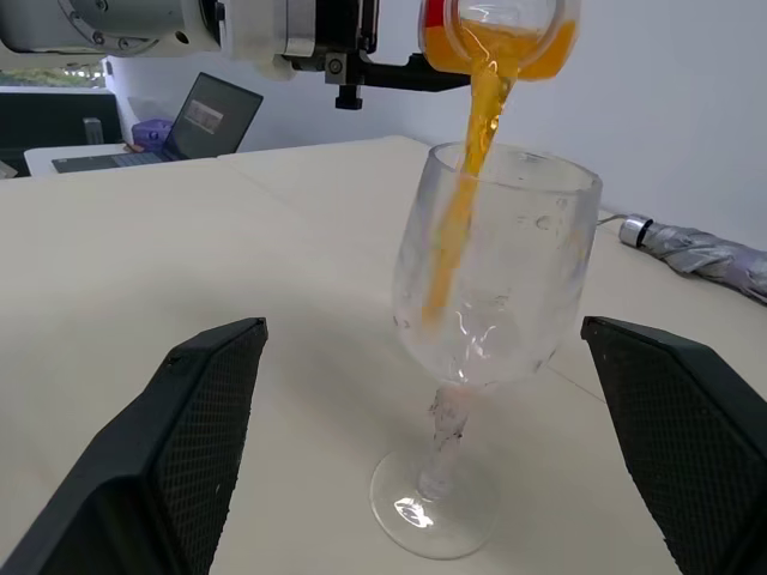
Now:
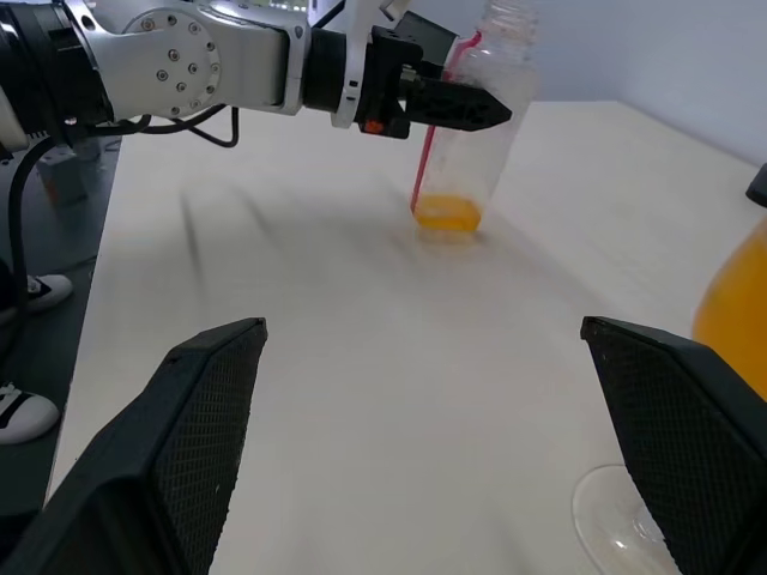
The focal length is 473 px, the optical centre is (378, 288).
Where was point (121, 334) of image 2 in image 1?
out of view
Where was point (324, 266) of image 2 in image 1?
[117, 333]
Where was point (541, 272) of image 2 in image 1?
[336, 295]
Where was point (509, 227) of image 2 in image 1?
[306, 259]
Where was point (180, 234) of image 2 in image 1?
out of view
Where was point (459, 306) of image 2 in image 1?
hidden
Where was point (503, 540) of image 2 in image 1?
[307, 544]
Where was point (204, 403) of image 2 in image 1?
on the gripper
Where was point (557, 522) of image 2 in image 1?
[356, 512]
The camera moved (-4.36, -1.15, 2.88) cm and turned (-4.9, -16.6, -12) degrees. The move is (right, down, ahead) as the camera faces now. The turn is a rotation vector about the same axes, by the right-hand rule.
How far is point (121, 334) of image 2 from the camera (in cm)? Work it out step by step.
Match in image 1: out of view, so can't triangulate
Depth by eye ≈ 27.1 cm
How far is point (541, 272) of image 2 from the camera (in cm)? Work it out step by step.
Match in image 1: (336, 295)
Lens distortion: small
Without the rotation = (336, 295) rotated by (4.9, 16.6, 12) degrees = (477, 260)
Shift in x = 477 - 541 = -64 px
Pixels from centre = 477 - 378 = 99 px
Depth = (focal length × move right - pixels from centre × move ahead) / shift = (473 × (-4.36) - 99 × 2.88) / (-64) = (-2062.28 - 285.12) / (-64) = -2347.4 / (-64) = 36.7 cm
